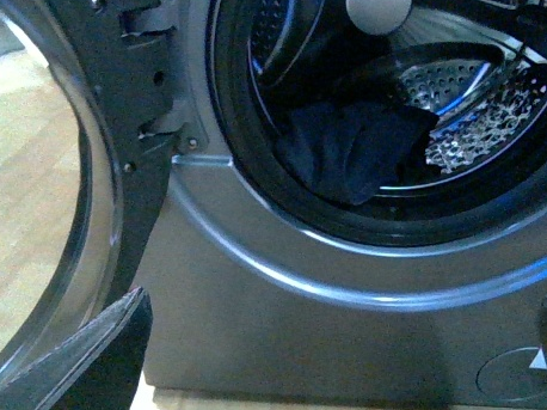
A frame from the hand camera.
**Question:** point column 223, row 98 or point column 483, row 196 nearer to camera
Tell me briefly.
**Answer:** Going with point column 223, row 98.

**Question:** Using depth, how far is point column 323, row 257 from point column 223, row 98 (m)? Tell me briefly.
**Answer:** I'd say 0.200 m.

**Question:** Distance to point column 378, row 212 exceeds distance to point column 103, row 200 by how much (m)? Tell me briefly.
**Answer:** Point column 378, row 212 sits 0.206 m further back.

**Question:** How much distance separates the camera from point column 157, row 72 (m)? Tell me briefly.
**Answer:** About 0.381 m from the camera.

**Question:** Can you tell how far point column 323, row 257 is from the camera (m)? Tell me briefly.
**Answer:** About 0.511 m from the camera.

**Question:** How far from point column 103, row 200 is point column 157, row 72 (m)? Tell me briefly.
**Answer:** My estimate is 0.112 m.

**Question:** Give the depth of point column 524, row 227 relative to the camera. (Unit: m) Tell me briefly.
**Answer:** I'd say 0.463 m.

